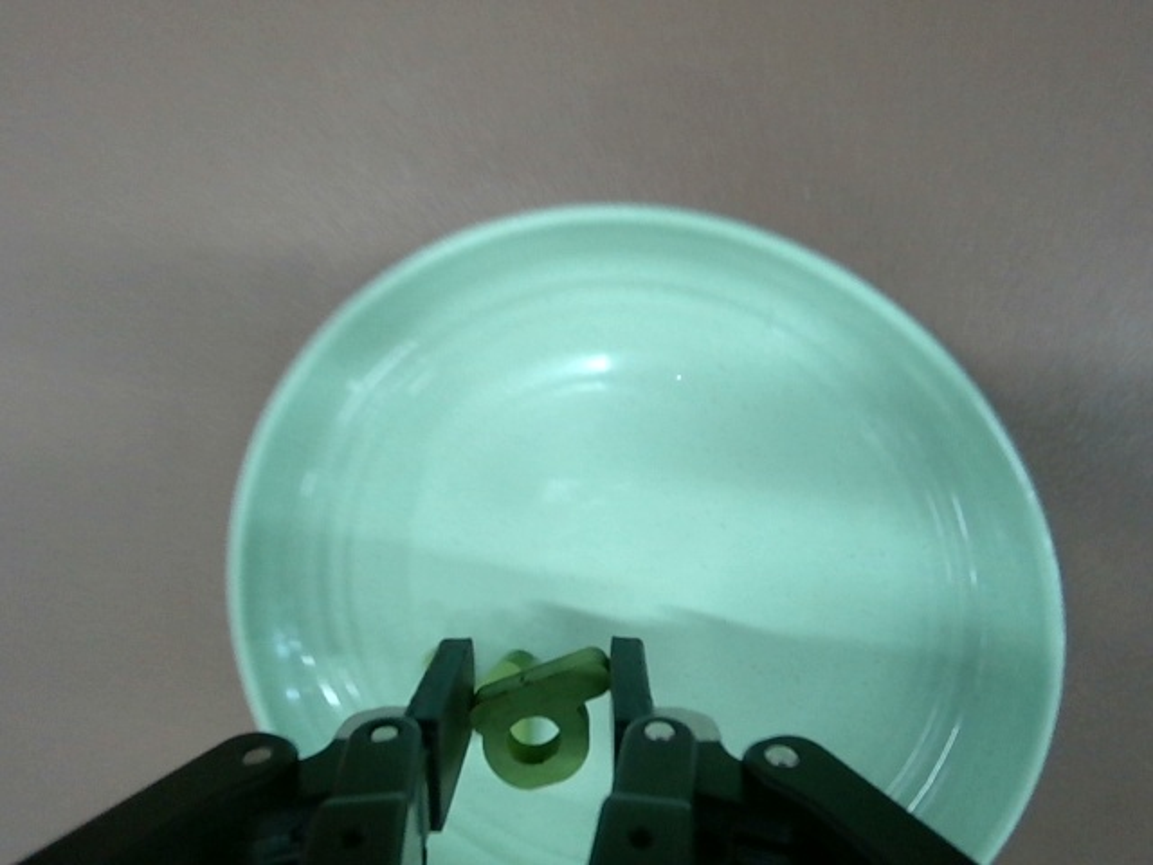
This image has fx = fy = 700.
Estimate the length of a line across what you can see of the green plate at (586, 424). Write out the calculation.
Actual size ≈ 18.8 cm
Opposite edges: (253, 442), (1055, 571)
Size in the image = √((1055 - 253)² + (571 - 442)²) = 812 px
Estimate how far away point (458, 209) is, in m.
0.19
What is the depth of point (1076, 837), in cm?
17.8
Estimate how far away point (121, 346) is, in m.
0.21
